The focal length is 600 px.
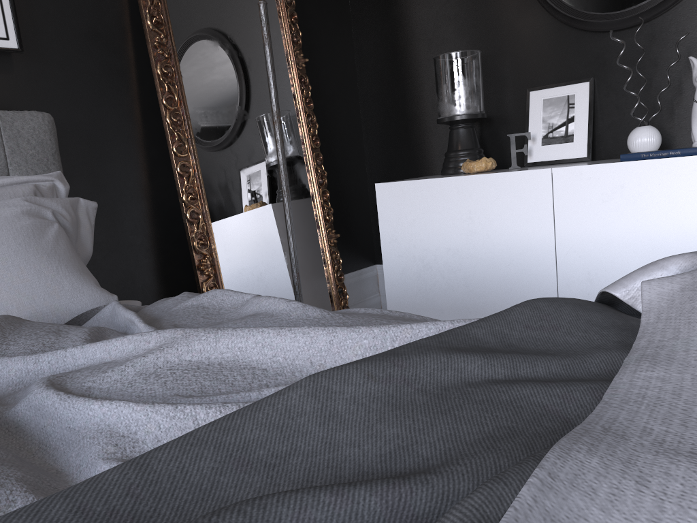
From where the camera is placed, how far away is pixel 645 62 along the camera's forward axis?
112 inches

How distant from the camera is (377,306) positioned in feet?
13.1

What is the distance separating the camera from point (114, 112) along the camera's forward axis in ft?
8.40

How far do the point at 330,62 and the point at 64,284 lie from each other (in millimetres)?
2506

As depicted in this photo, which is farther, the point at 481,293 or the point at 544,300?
the point at 481,293

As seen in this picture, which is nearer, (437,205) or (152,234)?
(152,234)

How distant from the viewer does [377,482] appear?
471mm

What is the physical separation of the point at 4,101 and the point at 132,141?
0.52 metres

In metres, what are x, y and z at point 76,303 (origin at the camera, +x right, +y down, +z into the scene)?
(-0.73, 0.08, 1.61)

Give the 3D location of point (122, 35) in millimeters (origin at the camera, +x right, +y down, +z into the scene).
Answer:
(-968, -1017, 2582)

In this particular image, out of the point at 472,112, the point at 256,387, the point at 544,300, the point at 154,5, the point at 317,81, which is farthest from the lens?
the point at 317,81

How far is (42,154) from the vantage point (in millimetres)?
2176

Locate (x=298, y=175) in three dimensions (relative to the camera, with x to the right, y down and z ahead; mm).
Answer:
(-270, -531, 3262)

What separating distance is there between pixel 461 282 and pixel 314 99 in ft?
4.73

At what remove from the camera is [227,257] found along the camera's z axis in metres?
2.85

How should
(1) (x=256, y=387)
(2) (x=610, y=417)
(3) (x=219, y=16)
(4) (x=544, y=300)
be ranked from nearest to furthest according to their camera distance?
1. (2) (x=610, y=417)
2. (1) (x=256, y=387)
3. (4) (x=544, y=300)
4. (3) (x=219, y=16)

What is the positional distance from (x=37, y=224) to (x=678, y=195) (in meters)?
2.20

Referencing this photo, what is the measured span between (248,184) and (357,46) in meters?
1.40

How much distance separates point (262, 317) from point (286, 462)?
0.68 metres

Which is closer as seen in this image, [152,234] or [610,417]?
[610,417]

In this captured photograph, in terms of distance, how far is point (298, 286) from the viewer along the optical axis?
8.17 feet

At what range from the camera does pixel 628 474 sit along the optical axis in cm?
45

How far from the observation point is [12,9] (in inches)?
86.1
